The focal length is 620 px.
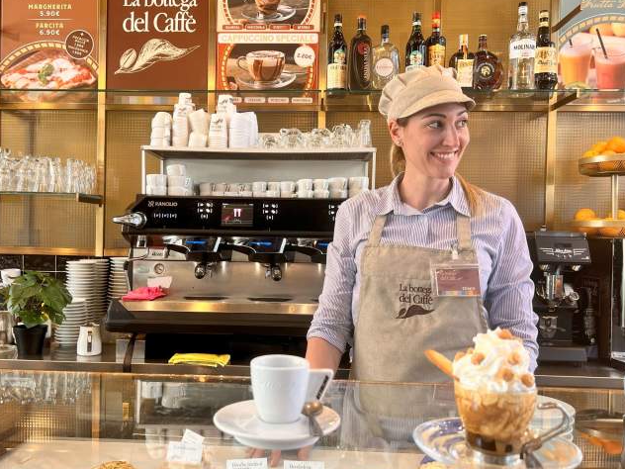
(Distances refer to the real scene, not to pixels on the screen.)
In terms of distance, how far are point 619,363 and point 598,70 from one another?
179 cm

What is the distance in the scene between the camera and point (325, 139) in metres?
3.40

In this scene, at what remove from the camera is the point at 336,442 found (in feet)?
3.50

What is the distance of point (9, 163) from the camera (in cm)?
348

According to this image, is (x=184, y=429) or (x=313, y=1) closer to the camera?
(x=184, y=429)

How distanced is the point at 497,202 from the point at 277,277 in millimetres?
1448

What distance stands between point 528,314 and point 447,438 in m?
0.93

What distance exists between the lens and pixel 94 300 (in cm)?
353

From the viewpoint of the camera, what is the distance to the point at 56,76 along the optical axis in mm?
3865

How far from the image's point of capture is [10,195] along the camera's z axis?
3.74 metres

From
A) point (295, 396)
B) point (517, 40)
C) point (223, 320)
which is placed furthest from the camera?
point (517, 40)

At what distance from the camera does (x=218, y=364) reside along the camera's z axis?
9.30ft

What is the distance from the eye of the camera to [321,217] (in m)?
3.09

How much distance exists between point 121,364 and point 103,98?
178 centimetres

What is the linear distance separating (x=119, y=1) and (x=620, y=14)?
3.09 metres

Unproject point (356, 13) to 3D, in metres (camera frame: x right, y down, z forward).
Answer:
(0.28, -1.40, 3.91)

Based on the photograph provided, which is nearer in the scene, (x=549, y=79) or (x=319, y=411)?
(x=319, y=411)

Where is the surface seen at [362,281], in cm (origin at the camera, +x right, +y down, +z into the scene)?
(15, 15, 192)

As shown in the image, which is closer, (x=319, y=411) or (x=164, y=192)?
(x=319, y=411)

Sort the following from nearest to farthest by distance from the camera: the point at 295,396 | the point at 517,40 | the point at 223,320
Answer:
the point at 295,396
the point at 223,320
the point at 517,40

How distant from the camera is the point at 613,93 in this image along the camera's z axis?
3.41m

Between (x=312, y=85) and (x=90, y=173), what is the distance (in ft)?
4.82

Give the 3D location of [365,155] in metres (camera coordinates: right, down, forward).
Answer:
(0.29, -0.44, 3.43)
